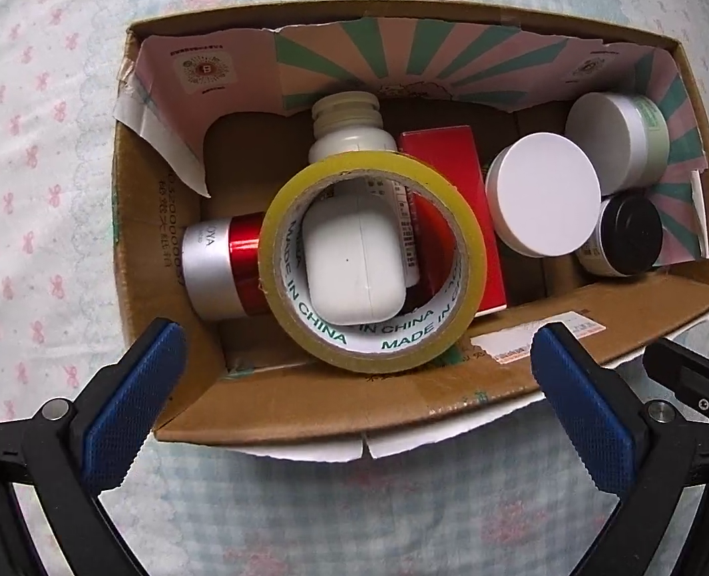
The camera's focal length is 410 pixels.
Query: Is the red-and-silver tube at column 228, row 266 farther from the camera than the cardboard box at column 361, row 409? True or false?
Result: true
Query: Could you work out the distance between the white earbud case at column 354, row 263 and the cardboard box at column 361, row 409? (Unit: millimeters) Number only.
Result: 63
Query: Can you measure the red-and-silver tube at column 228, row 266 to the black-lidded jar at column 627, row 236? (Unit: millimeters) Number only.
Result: 230
